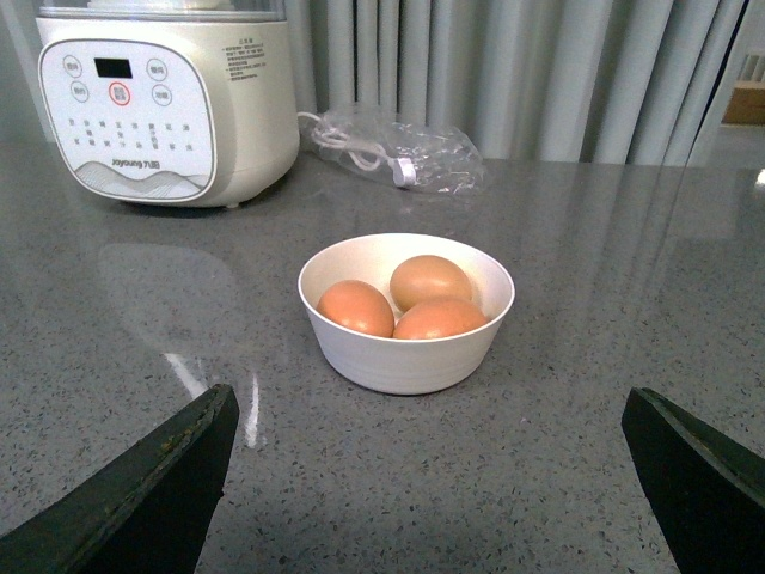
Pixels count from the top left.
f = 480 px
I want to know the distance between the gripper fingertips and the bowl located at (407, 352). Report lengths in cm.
Approximately 12.2 cm
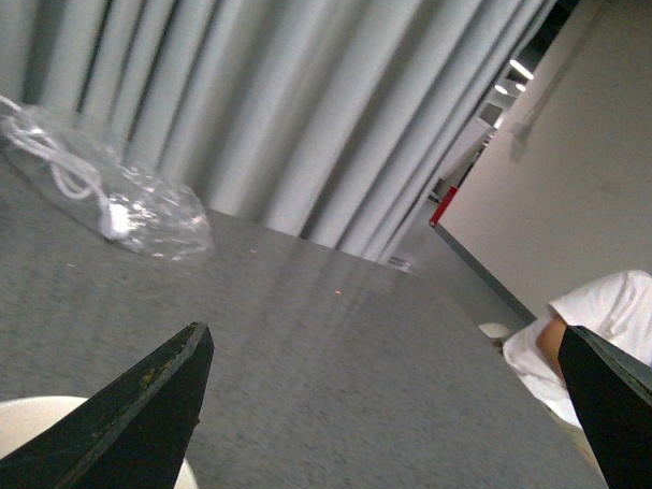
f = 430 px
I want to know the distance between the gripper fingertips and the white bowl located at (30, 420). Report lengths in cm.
Approximately 18.6 cm
